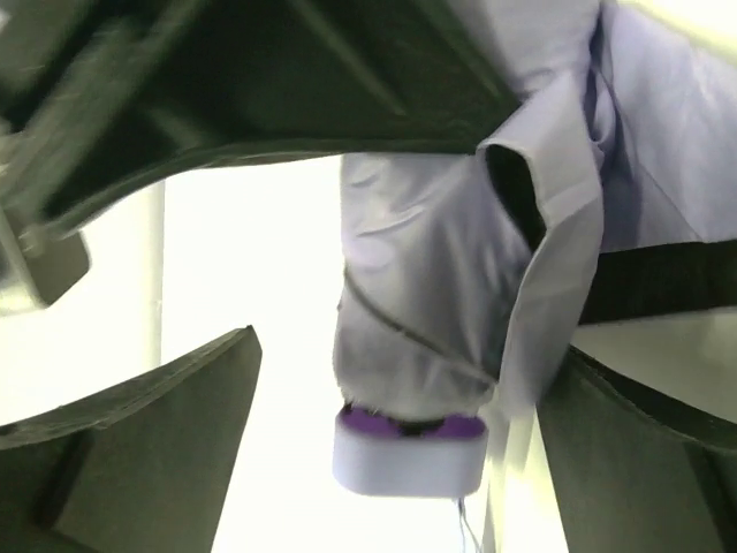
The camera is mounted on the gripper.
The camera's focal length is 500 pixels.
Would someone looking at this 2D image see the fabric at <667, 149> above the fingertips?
Yes.

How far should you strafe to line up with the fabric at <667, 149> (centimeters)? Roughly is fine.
7 centimeters to the right, more or less.

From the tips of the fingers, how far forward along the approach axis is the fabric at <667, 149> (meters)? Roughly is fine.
Approx. 0.03 meters.

